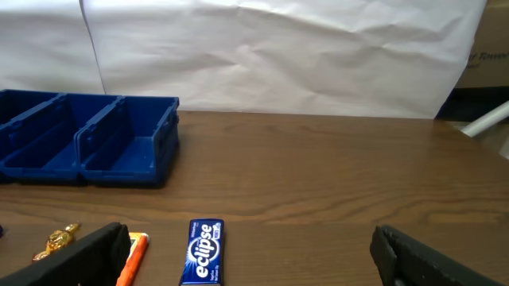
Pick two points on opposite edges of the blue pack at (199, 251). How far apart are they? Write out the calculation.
Actual size ≈ 3.6 cm
Edges: (186, 251), (222, 252)
Size in pixels = √((222 − 186)² + (252 − 251)²) = 36 px
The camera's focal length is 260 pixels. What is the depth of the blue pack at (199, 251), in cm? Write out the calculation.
Distance = focal length × actual size / size in pixels = 260 × 3.6 / 36 = 26.0 cm
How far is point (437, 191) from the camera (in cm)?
40.9
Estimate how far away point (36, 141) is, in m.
0.379
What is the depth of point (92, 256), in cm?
7.1
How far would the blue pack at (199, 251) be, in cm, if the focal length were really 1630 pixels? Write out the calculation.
Distance = focal length × actual size / size in pixels = 1630 × 3.6 / 36 = 163.0 cm
